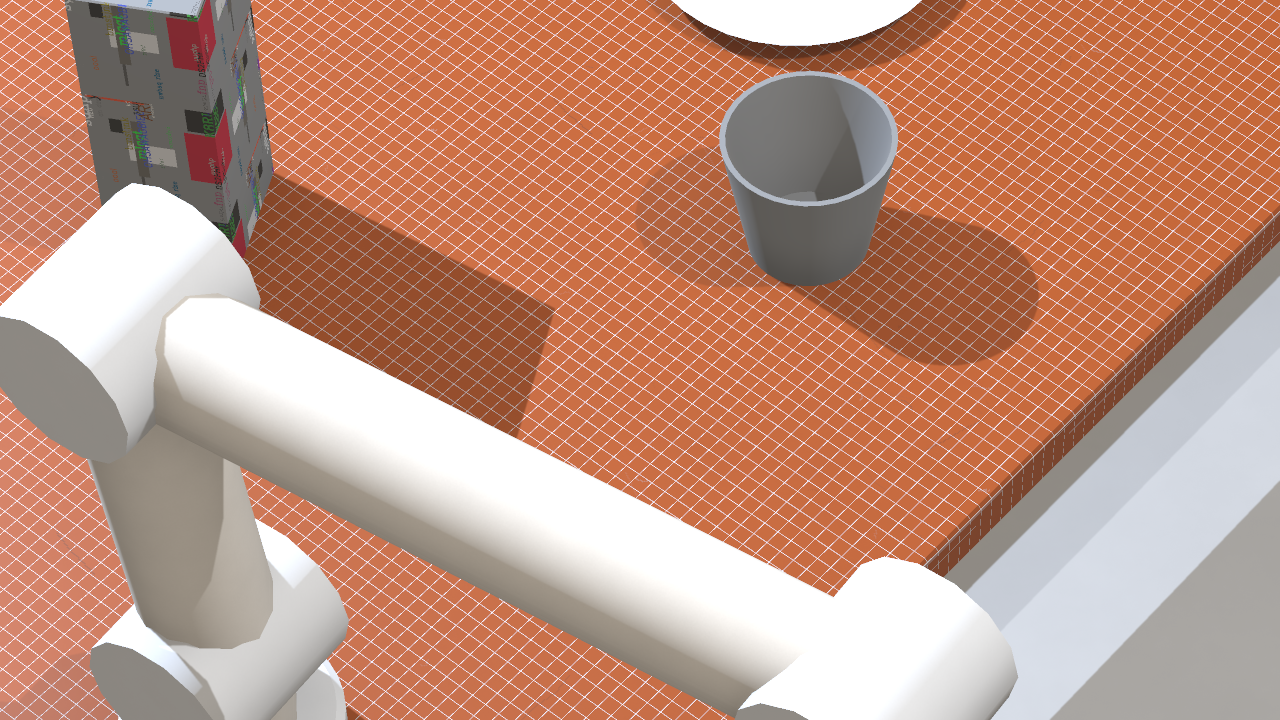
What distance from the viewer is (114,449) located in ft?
6.47

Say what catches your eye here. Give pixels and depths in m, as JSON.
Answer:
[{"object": "cup", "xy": [808, 172], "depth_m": 2.412}]

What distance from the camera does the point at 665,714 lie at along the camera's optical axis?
2228 mm

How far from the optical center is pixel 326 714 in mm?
2191

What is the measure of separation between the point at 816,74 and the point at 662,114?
12.0 centimetres

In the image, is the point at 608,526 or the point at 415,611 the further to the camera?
the point at 415,611

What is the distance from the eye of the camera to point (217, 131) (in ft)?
7.60

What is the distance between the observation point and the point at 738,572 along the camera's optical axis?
1910mm

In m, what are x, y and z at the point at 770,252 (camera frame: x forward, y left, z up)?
(2.368, -0.066, 0.054)

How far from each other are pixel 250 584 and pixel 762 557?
0.981 ft

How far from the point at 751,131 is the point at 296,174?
9.59 inches

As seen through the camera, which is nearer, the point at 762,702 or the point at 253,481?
the point at 762,702

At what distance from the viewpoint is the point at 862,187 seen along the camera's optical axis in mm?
2324

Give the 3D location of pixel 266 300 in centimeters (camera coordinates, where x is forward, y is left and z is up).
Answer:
(239.1, 18.9, 3.0)

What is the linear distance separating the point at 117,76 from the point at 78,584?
247mm

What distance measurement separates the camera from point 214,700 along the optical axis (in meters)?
2.10

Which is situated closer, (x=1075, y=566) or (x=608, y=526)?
(x=608, y=526)

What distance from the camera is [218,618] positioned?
2.09 m
